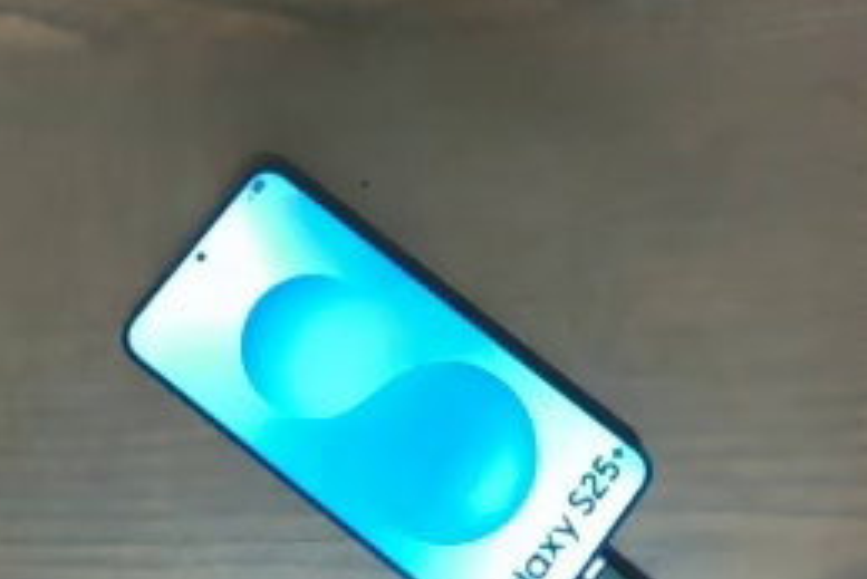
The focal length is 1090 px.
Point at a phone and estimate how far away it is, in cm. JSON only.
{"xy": [366, 383], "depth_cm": 33.4}
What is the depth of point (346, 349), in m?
0.335
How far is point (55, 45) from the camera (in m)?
0.358
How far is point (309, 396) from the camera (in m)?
0.333
